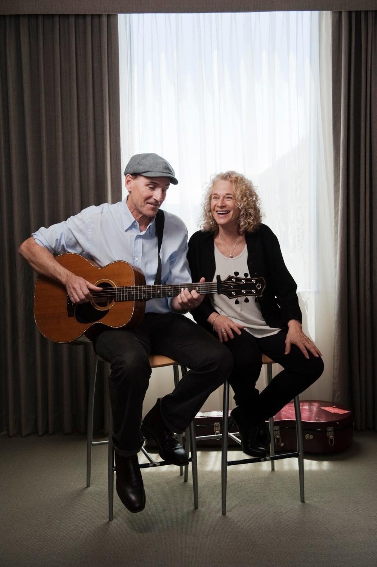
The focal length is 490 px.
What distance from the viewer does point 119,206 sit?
232 centimetres

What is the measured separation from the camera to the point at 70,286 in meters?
2.07

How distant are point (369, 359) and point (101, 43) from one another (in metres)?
2.57

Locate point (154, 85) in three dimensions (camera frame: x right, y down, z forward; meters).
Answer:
(-0.22, -1.26, 3.10)

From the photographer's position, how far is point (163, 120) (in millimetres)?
3141

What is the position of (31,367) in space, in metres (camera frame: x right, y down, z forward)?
(-1.01, 0.54, 3.12)

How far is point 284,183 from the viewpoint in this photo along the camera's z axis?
314 centimetres

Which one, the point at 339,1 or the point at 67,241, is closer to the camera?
the point at 67,241

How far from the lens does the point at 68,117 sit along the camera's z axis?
304 cm

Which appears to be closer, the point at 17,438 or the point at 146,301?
the point at 146,301

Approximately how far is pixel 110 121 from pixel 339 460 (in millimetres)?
2355

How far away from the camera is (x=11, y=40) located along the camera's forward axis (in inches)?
118

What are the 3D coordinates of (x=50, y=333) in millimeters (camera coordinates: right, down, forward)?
(-596, 215, 2109)

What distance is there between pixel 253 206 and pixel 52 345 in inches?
60.3

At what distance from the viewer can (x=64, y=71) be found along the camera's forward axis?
3.02 metres

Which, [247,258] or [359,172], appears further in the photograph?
[359,172]

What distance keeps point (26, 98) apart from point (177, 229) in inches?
56.7

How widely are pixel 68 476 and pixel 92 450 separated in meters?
0.39

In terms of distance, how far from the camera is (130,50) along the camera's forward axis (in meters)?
3.08

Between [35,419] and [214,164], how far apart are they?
2.00m

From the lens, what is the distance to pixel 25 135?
9.96 ft
